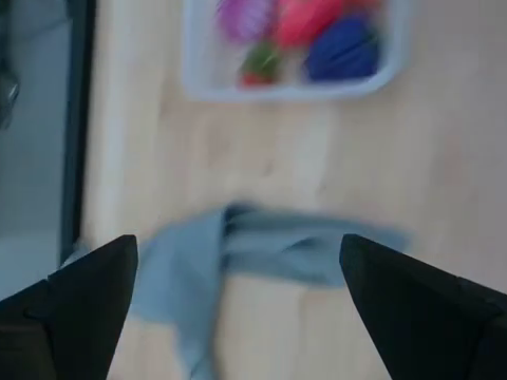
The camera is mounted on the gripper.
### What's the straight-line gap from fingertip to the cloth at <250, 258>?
21.1 cm

